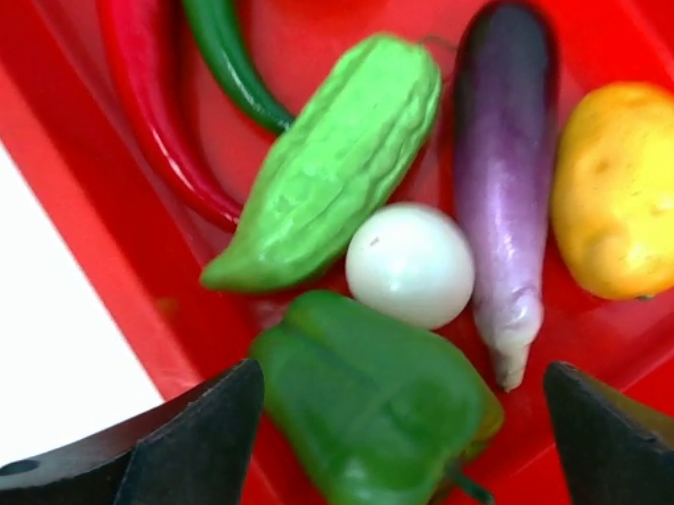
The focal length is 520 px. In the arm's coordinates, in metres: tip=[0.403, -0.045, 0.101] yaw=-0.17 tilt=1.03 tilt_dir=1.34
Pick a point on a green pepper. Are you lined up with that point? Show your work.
Green pepper: at (372, 406)
Going straight down, the gripper lands at: (401, 380)
Offset right in the picture: about -0.009 m
Offset up in the picture: about -0.008 m
Picture right, in the arm's axes = (cos(yaw), sin(yaw)) = (cos(-0.17), sin(-0.17)) = (0.986, -0.169)
Picture up, in the arm's axes = (-sin(yaw), cos(yaw)) = (0.169, 0.986)
Move = offset right * picture right + offset up * picture up = -0.009 * (0.986, -0.169) + (-0.008) * (0.169, 0.986) = (-0.010, -0.006) m
Target = tip + move = (0.403, -0.045) + (-0.010, -0.006) = (0.393, -0.051) m
Distance to move = sqrt((-0.010)^2 + (-0.006)^2) = 0.012 m
Lined up (within 0.02 m)? 0.012 < 0.02, so yes
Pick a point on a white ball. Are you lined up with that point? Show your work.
White ball: at (412, 264)
Going straight down, the gripper lands at: (401, 380)
Offset right in the picture: about 0.005 m
Offset up in the picture: about 0.044 m
Picture right, in the arm's axes = (cos(yaw), sin(yaw)) = (cos(-0.17), sin(-0.17)) = (0.986, -0.169)
Picture up, in the arm's axes = (-sin(yaw), cos(yaw)) = (0.169, 0.986)
Move = offset right * picture right + offset up * picture up = 0.005 * (0.986, -0.169) + 0.044 * (0.169, 0.986) = (0.012, 0.043) m
Target = tip + move = (0.403, -0.045) + (0.012, 0.043) = (0.415, -0.002) m
Distance to move = sqrt(0.012^2 + 0.043^2) = 0.045 m
Lined up (within 0.02 m)? 0.045 >= 0.02, so no
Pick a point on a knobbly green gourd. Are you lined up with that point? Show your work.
Knobbly green gourd: at (337, 156)
Going straight down, the gripper lands at: (401, 380)
Offset right in the picture: about -0.025 m
Offset up in the picture: about 0.085 m
Picture right, in the arm's axes = (cos(yaw), sin(yaw)) = (cos(-0.17), sin(-0.17)) = (0.986, -0.169)
Picture up, in the arm's axes = (-sin(yaw), cos(yaw)) = (0.169, 0.986)
Move = offset right * picture right + offset up * picture up = -0.025 * (0.986, -0.169) + 0.085 * (0.169, 0.986) = (-0.010, 0.088) m
Target = tip + move = (0.403, -0.045) + (-0.010, 0.088) = (0.393, 0.043) m
Distance to move = sqrt((-0.010)^2 + 0.088^2) = 0.089 m
Lined up (within 0.02 m)? 0.089 >= 0.02, so no
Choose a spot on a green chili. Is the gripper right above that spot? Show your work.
Green chili: at (228, 50)
Going straight down, the gripper lands at: (401, 380)
Offset right in the picture: about -0.076 m
Offset up in the picture: about 0.144 m
Picture right, in the arm's axes = (cos(yaw), sin(yaw)) = (cos(-0.17), sin(-0.17)) = (0.986, -0.169)
Picture up, in the arm's axes = (-sin(yaw), cos(yaw)) = (0.169, 0.986)
Move = offset right * picture right + offset up * picture up = -0.076 * (0.986, -0.169) + 0.144 * (0.169, 0.986) = (-0.051, 0.155) m
Target = tip + move = (0.403, -0.045) + (-0.051, 0.155) = (0.352, 0.110) m
Distance to move = sqrt((-0.051)^2 + 0.155^2) = 0.163 m
Lined up (within 0.02 m)? 0.163 >= 0.02, so no
